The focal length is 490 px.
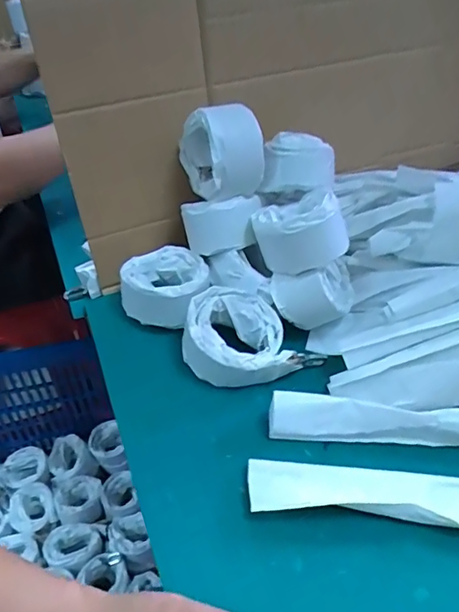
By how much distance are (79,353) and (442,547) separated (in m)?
0.757

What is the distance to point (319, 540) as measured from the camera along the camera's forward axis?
377mm

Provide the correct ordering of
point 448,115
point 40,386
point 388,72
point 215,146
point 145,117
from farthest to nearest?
1. point 40,386
2. point 448,115
3. point 388,72
4. point 145,117
5. point 215,146

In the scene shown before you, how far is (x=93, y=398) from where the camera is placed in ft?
3.476

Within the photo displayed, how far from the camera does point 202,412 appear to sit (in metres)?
0.478

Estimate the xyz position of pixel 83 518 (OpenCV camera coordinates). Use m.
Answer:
(-0.301, 0.437, 1.005)

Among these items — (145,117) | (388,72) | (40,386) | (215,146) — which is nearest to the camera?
(215,146)

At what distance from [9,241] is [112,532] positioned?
606mm

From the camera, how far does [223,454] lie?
43.9 centimetres

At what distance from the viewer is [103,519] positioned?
1003 millimetres

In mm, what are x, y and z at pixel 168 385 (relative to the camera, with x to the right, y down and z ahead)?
(-64, 83, 511)

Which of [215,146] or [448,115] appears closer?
[215,146]

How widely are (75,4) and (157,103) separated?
14.1 cm

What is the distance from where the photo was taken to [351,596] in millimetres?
358

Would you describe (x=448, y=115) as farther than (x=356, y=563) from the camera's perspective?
Yes

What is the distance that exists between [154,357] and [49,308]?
1.716 ft

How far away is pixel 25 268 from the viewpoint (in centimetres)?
87.4

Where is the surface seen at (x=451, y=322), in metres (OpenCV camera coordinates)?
(0.203, 0.015, 0.445)

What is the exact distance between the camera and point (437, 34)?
1.996ft

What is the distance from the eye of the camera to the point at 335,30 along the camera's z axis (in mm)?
559

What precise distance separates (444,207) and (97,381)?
0.780m

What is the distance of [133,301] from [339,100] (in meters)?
0.385

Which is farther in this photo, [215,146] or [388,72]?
[388,72]
